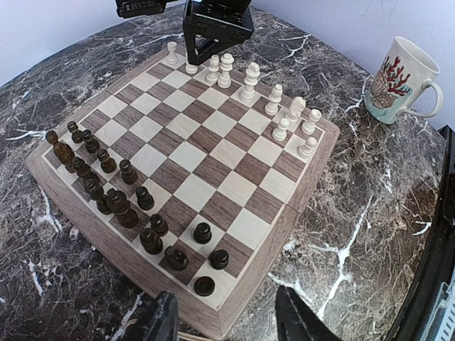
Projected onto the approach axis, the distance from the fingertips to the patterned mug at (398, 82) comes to 0.264 metres.
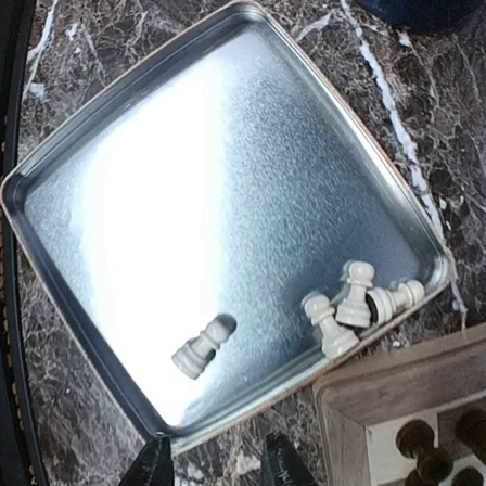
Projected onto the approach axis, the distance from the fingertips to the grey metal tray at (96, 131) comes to 0.128 metres.
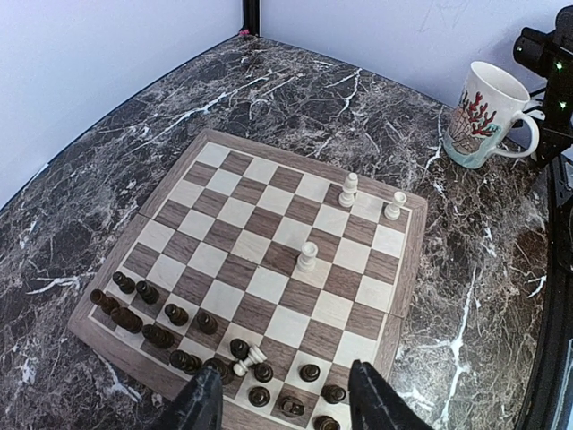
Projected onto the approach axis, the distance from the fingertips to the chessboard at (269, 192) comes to 0.243 metres.
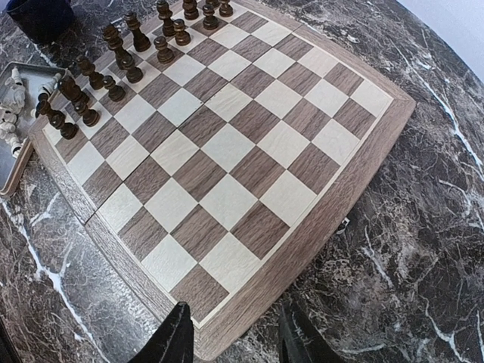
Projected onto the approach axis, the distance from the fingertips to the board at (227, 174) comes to 0.112 metres.
